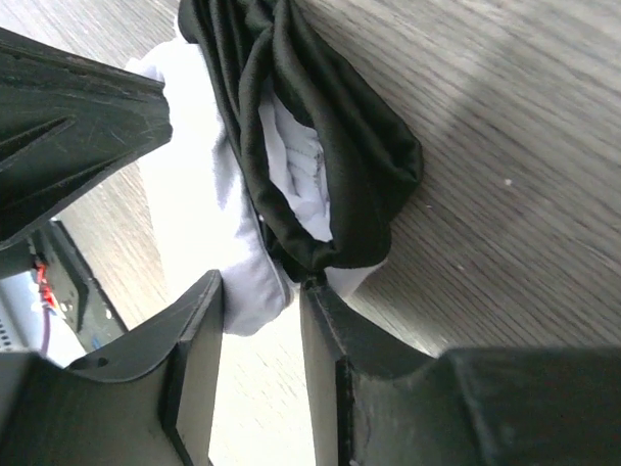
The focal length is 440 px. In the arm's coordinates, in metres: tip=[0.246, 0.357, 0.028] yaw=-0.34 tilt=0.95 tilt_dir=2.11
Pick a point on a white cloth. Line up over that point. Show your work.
White cloth: at (203, 216)
Spot straight below the gripper: (298, 264)
Offset right in the picture ≈ -0.014 m
Offset up in the picture ≈ 0.023 m
Picture right, in the arm's axes = (cos(yaw), sin(yaw)) = (cos(-0.34), sin(-0.34)) = (0.943, -0.333)
Picture up, in the arm's axes = (-sin(yaw), cos(yaw)) = (0.333, 0.943)
Move = offset right · picture right + offset up · picture up = -0.014 · (0.943, -0.333) + 0.023 · (0.333, 0.943) = (-0.006, 0.026) m
Target = tip + move = (0.246, 0.357) + (-0.006, 0.026) = (0.240, 0.383) m
Length of the move = √((-0.006)² + 0.026²) = 0.027 m
Lined up before the move (within 0.02 m)? 0.027 ≥ 0.02, so no
